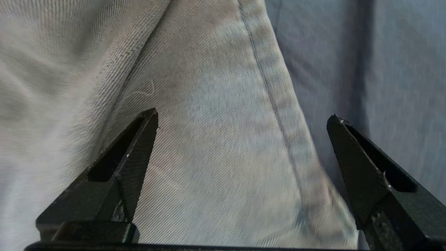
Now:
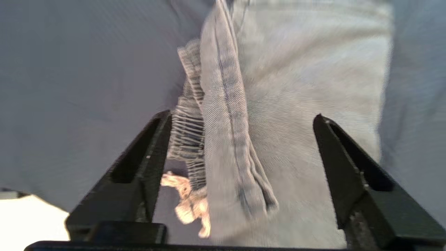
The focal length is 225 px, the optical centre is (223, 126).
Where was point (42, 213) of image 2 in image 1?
out of view
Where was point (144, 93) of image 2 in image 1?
out of view
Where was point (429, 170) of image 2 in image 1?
out of view
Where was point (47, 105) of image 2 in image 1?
out of view
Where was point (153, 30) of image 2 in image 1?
out of view
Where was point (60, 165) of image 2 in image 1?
out of view
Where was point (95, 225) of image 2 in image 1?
on the gripper
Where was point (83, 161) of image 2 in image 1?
out of view
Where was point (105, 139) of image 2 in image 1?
out of view
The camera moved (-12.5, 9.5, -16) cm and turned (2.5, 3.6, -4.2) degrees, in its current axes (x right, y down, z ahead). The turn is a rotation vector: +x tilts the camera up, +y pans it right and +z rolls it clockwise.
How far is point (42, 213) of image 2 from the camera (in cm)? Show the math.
Match in image 1: out of view, so can't triangulate
Depth ~ 35.3 cm
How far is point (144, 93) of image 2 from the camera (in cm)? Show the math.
Match in image 1: out of view, so can't triangulate
Depth ~ 31.7 cm
